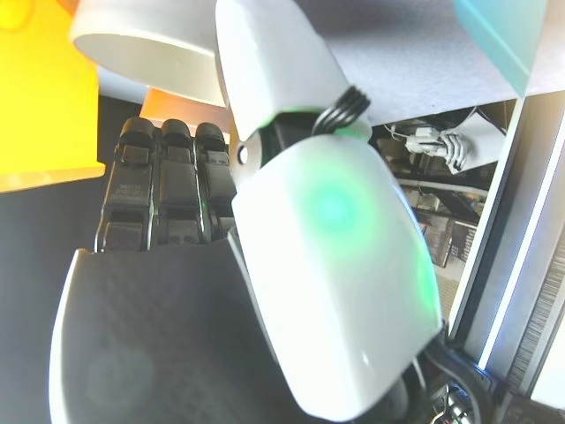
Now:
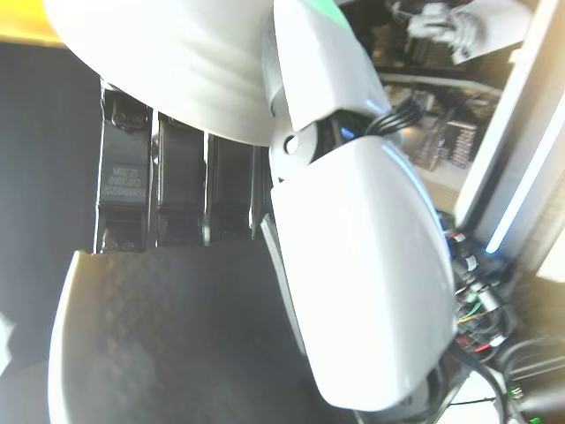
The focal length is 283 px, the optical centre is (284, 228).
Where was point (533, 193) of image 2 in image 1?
[516, 307]
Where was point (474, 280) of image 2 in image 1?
[455, 401]
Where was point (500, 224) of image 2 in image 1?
[489, 338]
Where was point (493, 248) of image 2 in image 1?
[483, 364]
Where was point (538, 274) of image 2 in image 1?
[533, 397]
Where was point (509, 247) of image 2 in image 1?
[498, 364]
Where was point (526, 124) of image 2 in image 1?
[501, 239]
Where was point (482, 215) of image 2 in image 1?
[470, 326]
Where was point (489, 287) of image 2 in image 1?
[471, 410]
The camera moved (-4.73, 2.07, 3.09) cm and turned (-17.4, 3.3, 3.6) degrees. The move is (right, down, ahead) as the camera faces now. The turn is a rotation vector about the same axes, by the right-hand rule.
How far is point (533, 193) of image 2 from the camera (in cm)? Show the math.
Match in image 1: (516, 307)
Lens distortion: too large to triangulate
Depth by eye ~ 38.5 cm
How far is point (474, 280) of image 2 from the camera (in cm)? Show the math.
Match in image 1: (455, 401)
Lens distortion: too large to triangulate
Depth by eye ~ 34.7 cm
